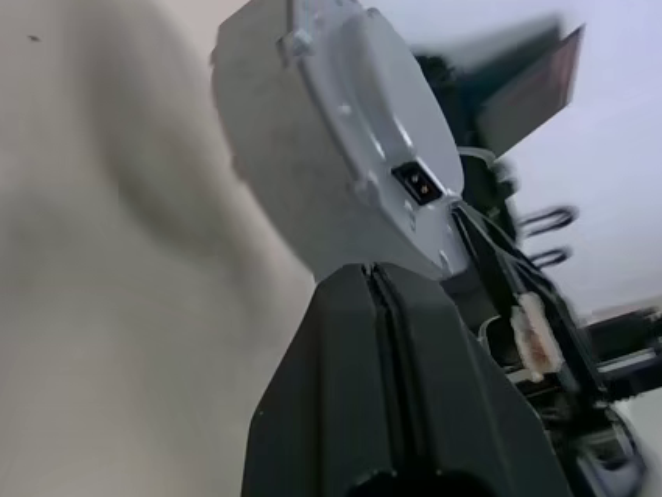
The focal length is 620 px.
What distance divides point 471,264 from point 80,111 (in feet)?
0.37

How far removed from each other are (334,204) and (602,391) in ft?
0.33

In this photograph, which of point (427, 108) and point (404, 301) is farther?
point (427, 108)

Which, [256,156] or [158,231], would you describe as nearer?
[256,156]

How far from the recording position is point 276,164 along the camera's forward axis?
12.9 cm

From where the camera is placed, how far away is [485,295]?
169 millimetres

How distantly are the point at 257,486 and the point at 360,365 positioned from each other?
0.053ft

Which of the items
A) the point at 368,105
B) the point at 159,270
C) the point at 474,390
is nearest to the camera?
the point at 474,390

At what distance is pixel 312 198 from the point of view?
128 millimetres

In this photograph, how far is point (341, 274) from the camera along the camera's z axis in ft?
0.30

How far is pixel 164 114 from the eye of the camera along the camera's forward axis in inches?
8.00

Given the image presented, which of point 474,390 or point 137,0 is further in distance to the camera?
point 137,0

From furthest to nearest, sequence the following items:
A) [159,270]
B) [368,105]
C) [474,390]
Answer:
1. [159,270]
2. [368,105]
3. [474,390]

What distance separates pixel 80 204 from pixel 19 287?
33 millimetres

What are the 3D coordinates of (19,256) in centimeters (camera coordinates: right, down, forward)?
(-6.6, 0.2, 12.8)

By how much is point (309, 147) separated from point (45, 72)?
7.8cm

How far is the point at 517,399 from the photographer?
6.8 centimetres

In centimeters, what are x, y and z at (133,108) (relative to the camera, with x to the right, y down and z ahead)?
(-6.1, -4.3, 18.7)

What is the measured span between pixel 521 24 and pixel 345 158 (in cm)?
75.6

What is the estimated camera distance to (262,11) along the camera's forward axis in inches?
5.24

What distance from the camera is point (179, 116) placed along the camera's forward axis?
21.3 cm

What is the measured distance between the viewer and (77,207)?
0.15 metres

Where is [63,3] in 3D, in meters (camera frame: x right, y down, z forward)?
(-0.076, -0.069, 0.169)
